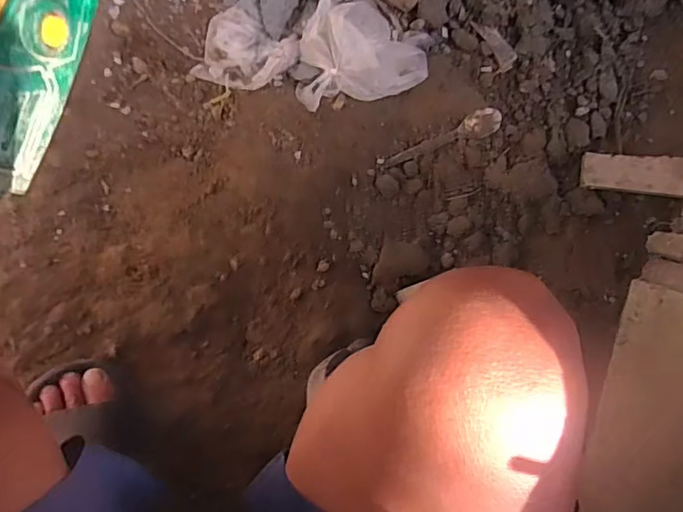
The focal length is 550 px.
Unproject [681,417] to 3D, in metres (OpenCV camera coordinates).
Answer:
(0.276, 0.132, 0.415)

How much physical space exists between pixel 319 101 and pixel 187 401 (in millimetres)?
361

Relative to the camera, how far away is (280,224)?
24.37 inches

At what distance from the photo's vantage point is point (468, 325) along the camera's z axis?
227 mm

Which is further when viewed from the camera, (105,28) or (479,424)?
(105,28)

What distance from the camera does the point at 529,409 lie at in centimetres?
21.9

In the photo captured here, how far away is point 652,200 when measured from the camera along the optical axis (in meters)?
0.60

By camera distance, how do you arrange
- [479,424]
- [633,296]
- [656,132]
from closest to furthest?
[479,424]
[633,296]
[656,132]

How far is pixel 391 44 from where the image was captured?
606mm

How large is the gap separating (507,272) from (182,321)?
0.45 m

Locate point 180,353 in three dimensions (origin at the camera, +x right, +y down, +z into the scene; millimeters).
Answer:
(-174, 108, 626)

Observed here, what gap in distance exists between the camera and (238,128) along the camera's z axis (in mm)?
627

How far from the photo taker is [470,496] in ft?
0.74

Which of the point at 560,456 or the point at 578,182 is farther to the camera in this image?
the point at 578,182

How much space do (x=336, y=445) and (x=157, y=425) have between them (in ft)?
1.32

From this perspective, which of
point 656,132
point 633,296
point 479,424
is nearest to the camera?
point 479,424

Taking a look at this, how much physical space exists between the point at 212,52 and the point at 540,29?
1.215ft

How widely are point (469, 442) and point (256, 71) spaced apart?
20.25 inches

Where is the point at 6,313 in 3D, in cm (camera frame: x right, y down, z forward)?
(-33.3, 5.9, 59.4)

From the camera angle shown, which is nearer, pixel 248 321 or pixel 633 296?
pixel 633 296

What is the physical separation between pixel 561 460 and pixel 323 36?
507 millimetres

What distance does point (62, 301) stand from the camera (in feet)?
2.00

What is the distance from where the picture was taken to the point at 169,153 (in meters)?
0.64
